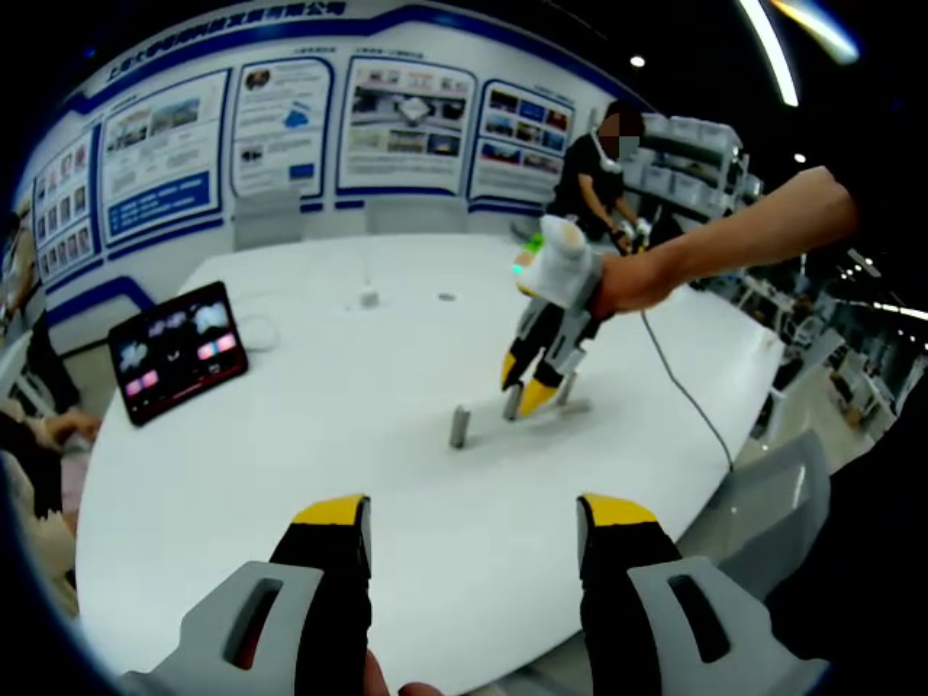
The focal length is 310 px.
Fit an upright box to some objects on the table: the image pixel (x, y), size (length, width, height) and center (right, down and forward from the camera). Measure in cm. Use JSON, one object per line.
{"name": "small metal cylinder", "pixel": [461, 416], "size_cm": [1.6, 0.9, 5.3], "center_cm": [-0.6, 8.8, 31.2]}

